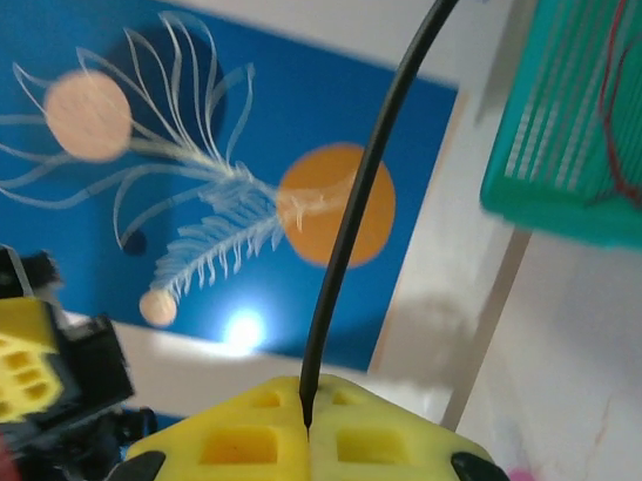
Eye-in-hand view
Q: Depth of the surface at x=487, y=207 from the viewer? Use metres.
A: About 0.500 m.
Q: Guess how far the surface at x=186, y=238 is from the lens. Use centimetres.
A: About 59.1 cm.
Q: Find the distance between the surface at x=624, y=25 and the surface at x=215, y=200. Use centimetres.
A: About 49.2 cm.
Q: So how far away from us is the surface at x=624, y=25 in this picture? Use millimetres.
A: About 487 mm.
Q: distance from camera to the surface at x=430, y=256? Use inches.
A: About 25.3 in.
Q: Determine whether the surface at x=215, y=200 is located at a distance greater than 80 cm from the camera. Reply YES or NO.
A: NO.
